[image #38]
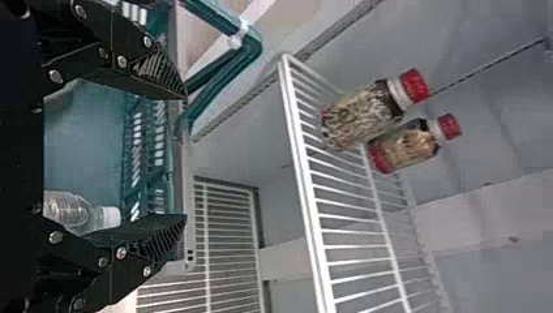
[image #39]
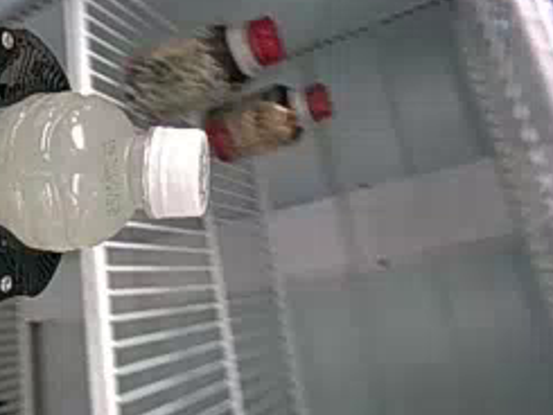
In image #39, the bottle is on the left.
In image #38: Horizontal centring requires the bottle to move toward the left.
